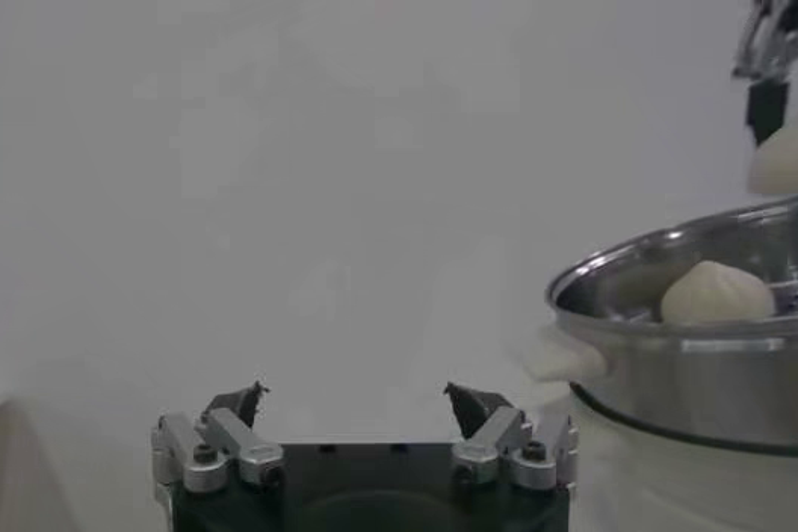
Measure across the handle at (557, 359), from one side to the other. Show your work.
Real size ≈ 4.6 cm
Opposite edges: (529, 343), (589, 377)
Apparent size = √((589 − 529)² + (377 − 343)²) = 69 px
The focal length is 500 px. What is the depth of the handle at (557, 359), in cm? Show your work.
Distance = focal length × real size / apparent size = 500 × 4.6 / 69 = 33.3 cm
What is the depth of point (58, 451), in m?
0.689
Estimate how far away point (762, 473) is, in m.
0.262
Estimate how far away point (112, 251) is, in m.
0.640
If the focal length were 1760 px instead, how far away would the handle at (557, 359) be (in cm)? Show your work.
Distance = focal length × real size / apparent size = 1760 × 4.6 / 69 = 117.3 cm
